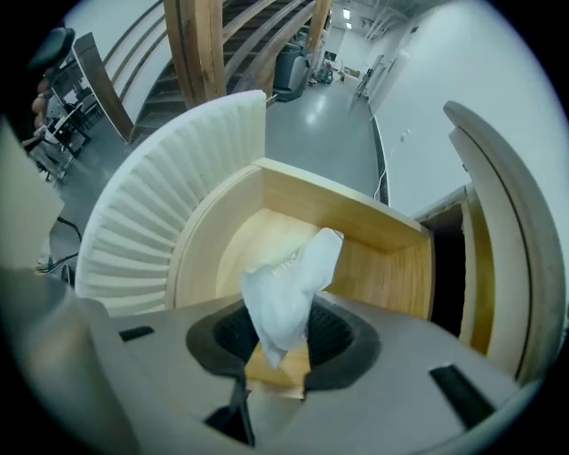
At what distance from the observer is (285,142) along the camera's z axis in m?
1.04

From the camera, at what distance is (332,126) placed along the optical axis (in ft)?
4.13

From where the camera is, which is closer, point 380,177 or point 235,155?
point 235,155

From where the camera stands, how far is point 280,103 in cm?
130.0

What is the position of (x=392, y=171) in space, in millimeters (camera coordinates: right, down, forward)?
(899, -451, 880)

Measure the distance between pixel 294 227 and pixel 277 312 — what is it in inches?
6.08

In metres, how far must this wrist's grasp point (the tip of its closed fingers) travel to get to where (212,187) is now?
0.11

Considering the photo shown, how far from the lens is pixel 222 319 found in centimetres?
6.2

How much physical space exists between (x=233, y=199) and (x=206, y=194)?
3.5cm

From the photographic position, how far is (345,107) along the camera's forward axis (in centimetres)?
156.1

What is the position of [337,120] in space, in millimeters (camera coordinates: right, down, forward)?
(671, -1318, 1341)

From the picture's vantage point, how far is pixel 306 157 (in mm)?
1012

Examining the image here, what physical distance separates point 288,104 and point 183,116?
1.91 meters

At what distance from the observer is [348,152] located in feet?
3.70

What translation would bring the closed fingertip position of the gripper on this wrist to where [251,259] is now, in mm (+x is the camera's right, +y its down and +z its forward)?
(-43, -1, 98)

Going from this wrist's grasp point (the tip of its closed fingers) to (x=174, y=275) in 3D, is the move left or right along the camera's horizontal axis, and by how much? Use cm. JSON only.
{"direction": "left", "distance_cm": 8.9}

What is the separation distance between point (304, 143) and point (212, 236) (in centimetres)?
122.1

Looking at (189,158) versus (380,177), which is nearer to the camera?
(189,158)

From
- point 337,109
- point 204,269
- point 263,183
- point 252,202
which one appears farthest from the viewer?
point 337,109

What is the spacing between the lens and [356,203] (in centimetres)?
14.6

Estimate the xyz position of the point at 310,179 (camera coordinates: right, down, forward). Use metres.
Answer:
(0.031, -0.054, 0.145)

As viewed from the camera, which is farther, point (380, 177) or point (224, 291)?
point (380, 177)

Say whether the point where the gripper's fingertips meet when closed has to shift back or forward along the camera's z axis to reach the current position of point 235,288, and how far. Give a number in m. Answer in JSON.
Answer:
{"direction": "forward", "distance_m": 0.081}

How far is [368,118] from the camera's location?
1.58 metres

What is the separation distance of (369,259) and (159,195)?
301 millimetres

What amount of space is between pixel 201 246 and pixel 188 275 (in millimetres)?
32

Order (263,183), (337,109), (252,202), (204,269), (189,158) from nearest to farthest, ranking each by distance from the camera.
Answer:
(189,158)
(204,269)
(263,183)
(252,202)
(337,109)
